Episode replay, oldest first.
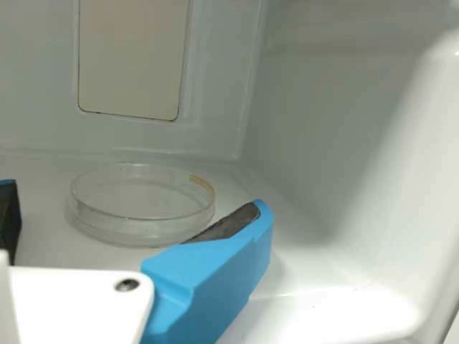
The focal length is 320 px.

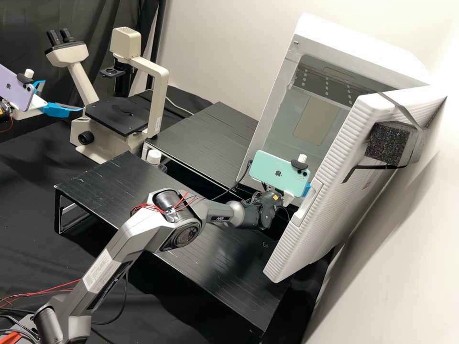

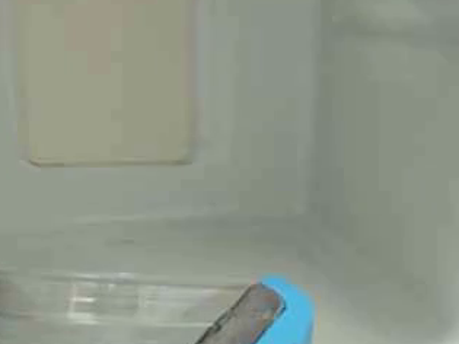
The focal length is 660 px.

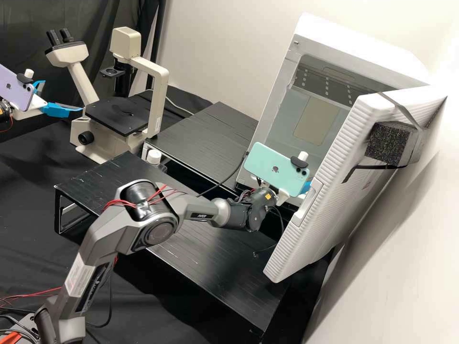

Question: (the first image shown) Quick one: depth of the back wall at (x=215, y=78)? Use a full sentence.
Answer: The depth at the back wall at (x=215, y=78) is 331 mm.

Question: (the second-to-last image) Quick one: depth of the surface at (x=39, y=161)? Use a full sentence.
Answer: Seen from the camera, the surface at (x=39, y=161) lies at a depth of 391 mm.

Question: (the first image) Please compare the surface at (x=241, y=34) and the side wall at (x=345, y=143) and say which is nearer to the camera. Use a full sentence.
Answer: The surface at (x=241, y=34) and the side wall at (x=345, y=143) differ in depth, and the closer of them is the side wall at (x=345, y=143).

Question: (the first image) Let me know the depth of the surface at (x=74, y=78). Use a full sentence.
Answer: The camera is separated from the surface at (x=74, y=78) by 300 mm.

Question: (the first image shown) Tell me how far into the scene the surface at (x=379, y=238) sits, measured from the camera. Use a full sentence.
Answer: The distance from the camera to the surface at (x=379, y=238) is 181 mm.

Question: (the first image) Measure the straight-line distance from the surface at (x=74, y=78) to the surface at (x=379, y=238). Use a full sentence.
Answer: Taking depth into account, the surface at (x=74, y=78) and the surface at (x=379, y=238) are 283 mm apart.

